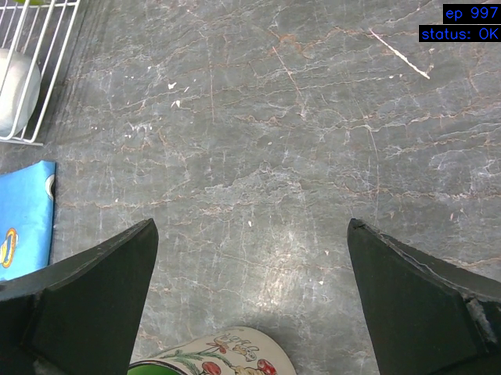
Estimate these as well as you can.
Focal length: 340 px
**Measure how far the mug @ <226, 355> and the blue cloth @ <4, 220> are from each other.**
39.0 cm

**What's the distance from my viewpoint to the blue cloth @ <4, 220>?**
44.6 cm

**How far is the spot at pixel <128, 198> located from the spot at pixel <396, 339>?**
32.8 cm

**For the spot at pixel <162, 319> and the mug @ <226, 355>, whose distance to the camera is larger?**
The spot at pixel <162, 319>

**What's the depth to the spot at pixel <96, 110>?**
42.3 cm

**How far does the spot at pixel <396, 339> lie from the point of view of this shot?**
9.9 cm

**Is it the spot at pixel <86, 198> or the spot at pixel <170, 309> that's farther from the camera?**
The spot at pixel <86, 198>

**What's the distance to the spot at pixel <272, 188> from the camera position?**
29.9 cm

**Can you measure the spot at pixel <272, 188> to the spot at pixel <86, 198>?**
23.8 cm

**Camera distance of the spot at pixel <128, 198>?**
37.3 cm

